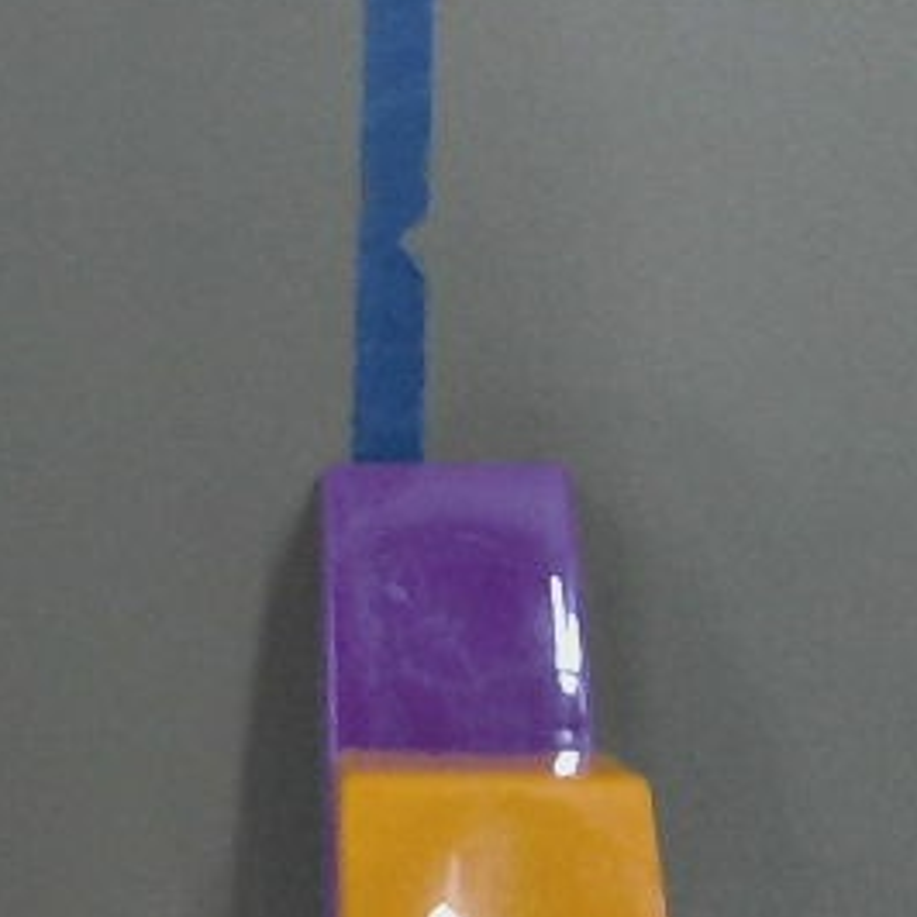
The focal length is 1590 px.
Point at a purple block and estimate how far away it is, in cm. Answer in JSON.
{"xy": [449, 560], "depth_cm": 19.3}
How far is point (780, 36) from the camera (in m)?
0.224
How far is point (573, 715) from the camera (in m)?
0.186
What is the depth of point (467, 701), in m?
0.185
